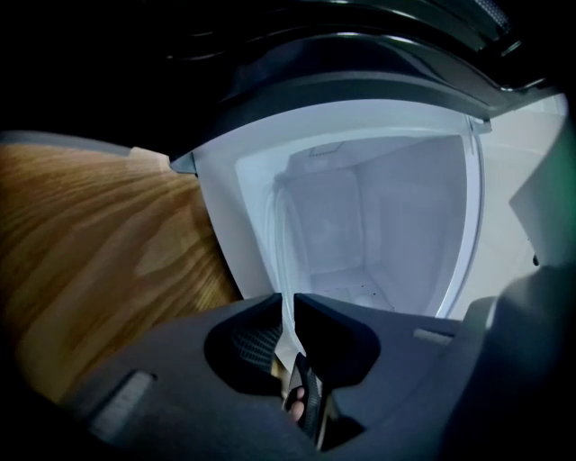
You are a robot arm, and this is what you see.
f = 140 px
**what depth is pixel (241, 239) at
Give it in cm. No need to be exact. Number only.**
8

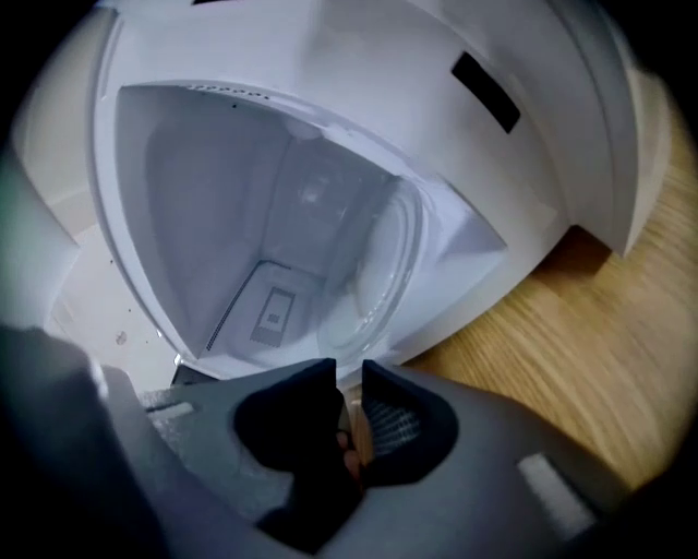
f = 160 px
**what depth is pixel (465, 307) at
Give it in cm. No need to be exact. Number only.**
7

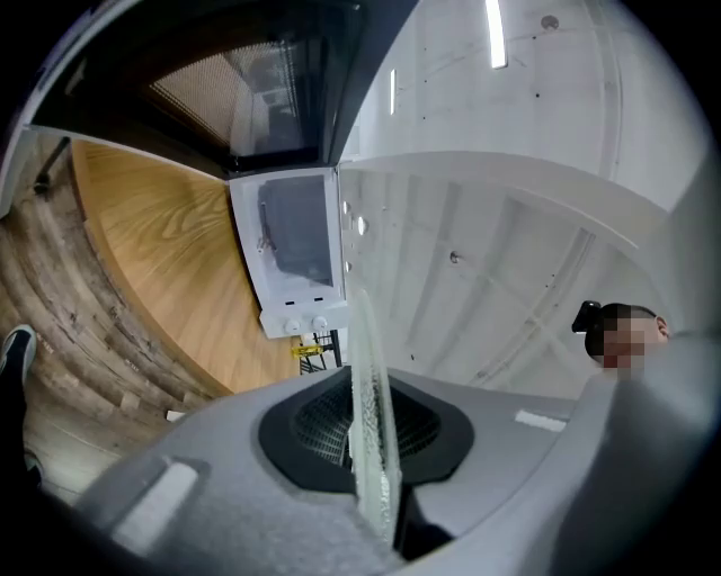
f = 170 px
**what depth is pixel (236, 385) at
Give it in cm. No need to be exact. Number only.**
24

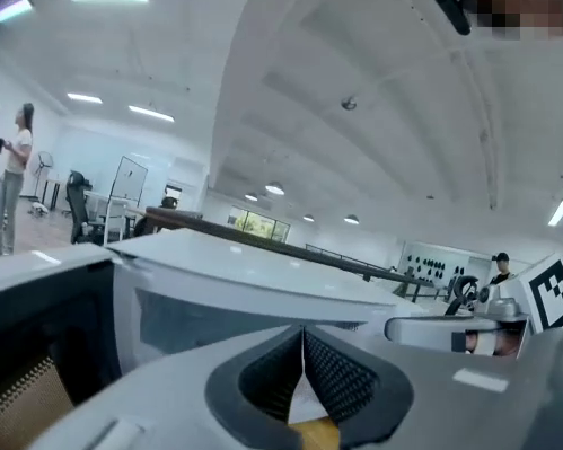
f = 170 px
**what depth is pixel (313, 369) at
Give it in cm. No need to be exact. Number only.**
8

